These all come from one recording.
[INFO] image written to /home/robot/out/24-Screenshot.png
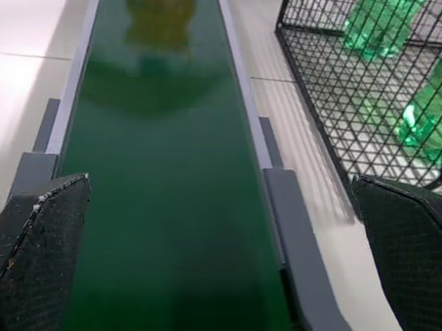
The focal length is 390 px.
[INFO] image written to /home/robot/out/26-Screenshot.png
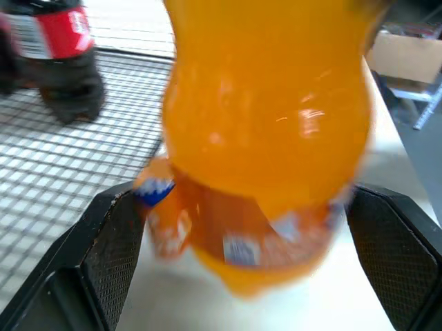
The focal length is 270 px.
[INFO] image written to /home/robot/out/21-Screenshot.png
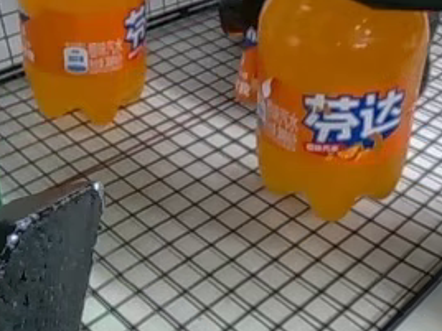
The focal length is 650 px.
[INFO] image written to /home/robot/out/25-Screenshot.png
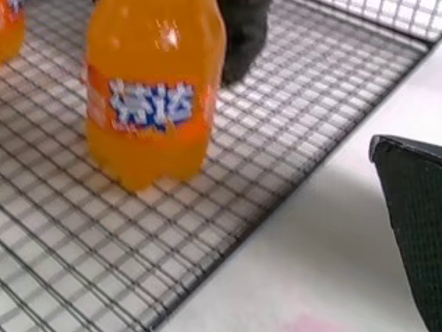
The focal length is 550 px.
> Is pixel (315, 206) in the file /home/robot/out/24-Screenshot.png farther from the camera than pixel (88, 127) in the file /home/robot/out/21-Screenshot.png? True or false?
false
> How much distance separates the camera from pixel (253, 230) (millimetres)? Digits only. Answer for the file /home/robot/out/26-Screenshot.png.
79
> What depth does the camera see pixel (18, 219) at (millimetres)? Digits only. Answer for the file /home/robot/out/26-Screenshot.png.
188
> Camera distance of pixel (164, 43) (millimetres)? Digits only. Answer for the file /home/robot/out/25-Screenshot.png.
230
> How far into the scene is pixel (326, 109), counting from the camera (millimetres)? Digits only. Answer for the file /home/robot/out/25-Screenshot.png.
349
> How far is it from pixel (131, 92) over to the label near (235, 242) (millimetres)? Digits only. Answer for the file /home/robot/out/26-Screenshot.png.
274
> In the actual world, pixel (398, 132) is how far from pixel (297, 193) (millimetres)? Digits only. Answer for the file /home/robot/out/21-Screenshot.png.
62
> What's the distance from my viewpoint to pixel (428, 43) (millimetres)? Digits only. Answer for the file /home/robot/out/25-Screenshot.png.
429
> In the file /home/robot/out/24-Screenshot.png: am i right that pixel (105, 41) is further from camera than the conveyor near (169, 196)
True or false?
true
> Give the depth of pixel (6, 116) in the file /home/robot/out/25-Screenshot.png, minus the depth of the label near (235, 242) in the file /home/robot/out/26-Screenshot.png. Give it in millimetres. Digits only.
215
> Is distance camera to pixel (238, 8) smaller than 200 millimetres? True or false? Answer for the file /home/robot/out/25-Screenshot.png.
false
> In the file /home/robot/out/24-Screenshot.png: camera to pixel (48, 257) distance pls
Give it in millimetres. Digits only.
72
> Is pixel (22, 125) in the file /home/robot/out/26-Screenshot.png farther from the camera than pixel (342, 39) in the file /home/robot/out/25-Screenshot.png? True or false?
false
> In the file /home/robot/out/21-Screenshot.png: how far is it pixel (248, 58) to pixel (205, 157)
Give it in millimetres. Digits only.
69
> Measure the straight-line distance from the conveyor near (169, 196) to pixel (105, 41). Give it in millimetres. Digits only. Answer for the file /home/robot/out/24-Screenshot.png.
112
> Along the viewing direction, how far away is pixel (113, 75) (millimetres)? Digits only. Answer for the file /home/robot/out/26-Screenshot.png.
334
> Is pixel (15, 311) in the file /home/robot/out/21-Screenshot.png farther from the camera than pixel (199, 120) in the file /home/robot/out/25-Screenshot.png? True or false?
false
